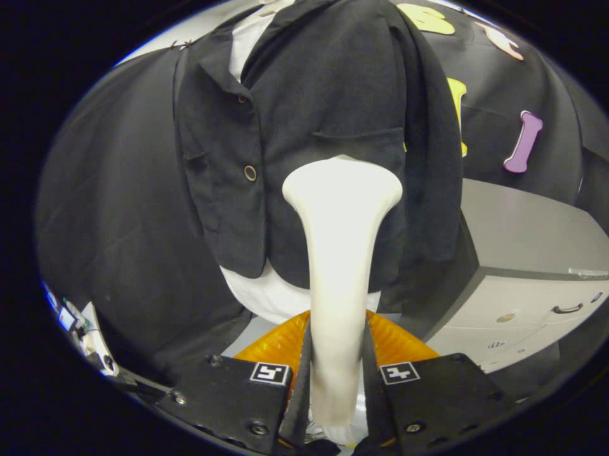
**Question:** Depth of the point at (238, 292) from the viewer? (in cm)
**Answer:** Measured from the camera, the point at (238, 292) is 40.6 centimetres away.

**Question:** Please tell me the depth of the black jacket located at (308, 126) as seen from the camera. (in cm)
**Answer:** Measured from the camera, the black jacket located at (308, 126) is 19.7 centimetres away.

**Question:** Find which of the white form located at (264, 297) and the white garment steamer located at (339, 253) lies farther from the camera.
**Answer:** Of the white form located at (264, 297) and the white garment steamer located at (339, 253), the camera is farther from the white form.

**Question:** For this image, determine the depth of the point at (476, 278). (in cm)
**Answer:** In this image, the depth of the point at (476, 278) is roughly 16.1 centimetres.

